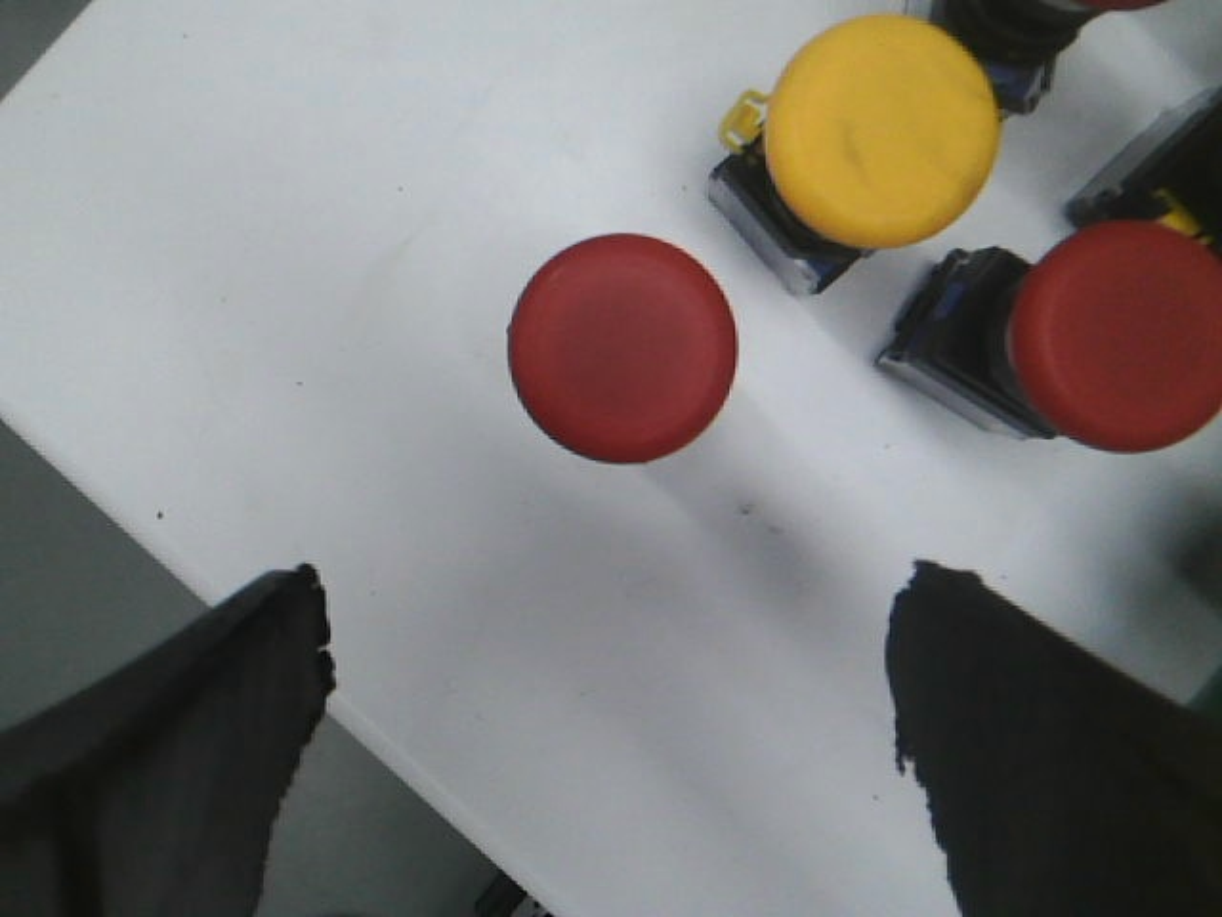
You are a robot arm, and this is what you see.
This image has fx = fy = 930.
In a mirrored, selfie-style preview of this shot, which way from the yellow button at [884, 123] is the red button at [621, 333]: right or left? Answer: right
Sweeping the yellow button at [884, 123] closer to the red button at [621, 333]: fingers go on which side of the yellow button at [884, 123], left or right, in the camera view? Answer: right
